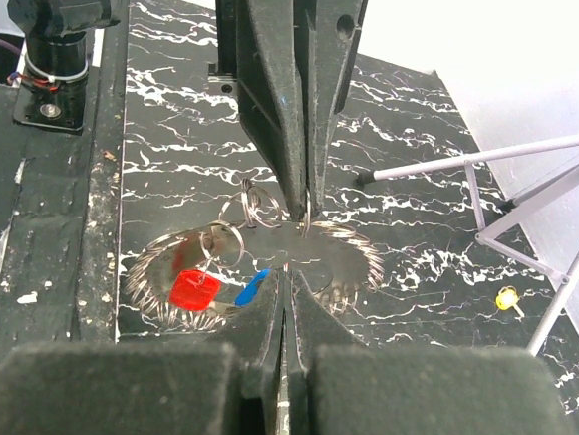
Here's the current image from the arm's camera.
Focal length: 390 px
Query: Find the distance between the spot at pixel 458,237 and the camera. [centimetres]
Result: 64.2cm.
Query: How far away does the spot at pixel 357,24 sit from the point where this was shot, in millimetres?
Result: 164mm.
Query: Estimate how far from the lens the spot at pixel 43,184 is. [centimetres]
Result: 40.9cm.
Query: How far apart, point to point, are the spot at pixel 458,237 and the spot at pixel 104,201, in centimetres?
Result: 53.2cm.
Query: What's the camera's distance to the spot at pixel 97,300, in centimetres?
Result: 37.4cm.
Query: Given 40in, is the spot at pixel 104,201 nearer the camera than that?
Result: Yep.
